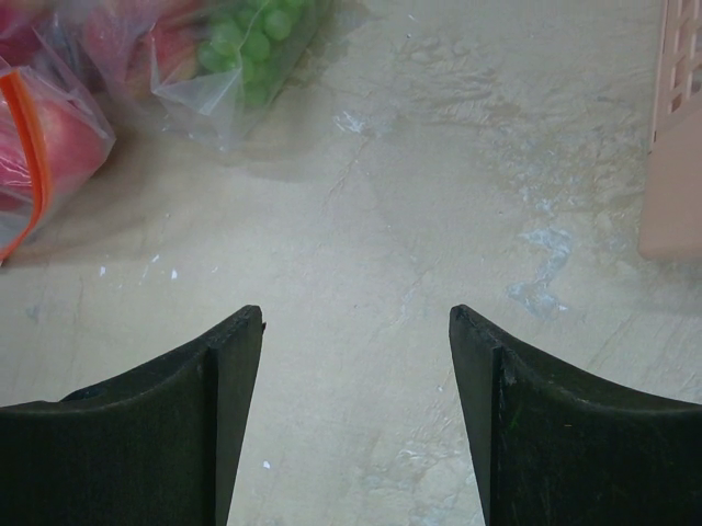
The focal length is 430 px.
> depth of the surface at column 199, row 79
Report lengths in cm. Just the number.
25.2
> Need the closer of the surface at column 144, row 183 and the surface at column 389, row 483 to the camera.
surface at column 389, row 483
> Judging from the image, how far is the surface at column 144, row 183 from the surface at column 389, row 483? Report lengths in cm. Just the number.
30.1
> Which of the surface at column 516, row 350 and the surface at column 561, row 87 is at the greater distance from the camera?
surface at column 561, row 87
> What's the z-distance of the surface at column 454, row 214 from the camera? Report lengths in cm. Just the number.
28.9
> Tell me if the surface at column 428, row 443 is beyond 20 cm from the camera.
Yes
